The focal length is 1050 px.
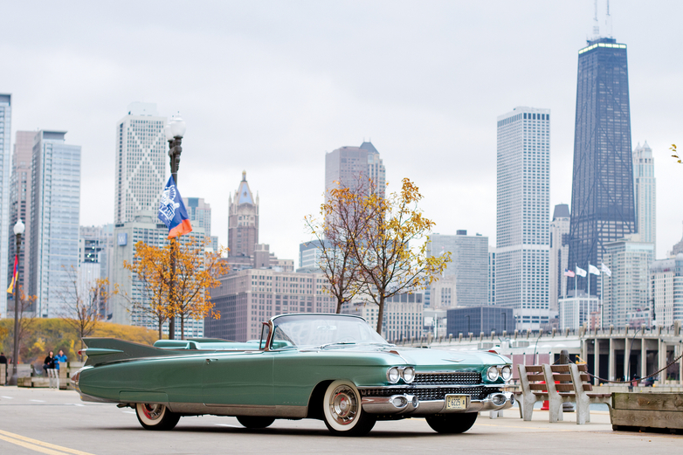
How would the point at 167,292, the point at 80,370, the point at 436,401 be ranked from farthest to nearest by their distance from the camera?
the point at 167,292, the point at 80,370, the point at 436,401

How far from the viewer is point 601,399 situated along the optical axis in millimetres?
15457

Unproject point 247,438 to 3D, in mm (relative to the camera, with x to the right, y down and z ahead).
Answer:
(-975, 2194, 10955)

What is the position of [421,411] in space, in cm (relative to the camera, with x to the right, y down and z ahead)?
(79, 183, 1046)

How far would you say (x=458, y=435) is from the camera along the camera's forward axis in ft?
37.7

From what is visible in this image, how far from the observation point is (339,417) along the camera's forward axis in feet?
35.7

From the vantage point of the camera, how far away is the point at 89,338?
1379 cm

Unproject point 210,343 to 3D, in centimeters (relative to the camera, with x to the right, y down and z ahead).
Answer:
(-161, 142, 1291)

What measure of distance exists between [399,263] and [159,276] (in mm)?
10632

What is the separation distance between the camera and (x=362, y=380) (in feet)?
34.1

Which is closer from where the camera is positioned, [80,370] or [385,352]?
[385,352]

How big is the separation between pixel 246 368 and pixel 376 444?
204 cm

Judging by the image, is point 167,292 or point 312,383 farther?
point 167,292

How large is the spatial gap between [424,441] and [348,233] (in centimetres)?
2362

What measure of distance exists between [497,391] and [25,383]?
32142mm

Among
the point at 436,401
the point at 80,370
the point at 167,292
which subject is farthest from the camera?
the point at 167,292

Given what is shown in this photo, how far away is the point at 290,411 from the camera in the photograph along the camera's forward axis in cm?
1104

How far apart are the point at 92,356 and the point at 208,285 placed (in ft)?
86.6

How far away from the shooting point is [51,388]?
3679cm

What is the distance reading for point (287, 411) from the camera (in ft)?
36.3

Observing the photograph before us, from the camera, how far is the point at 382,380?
10.3m

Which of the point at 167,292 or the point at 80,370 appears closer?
the point at 80,370

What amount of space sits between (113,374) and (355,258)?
22320 mm
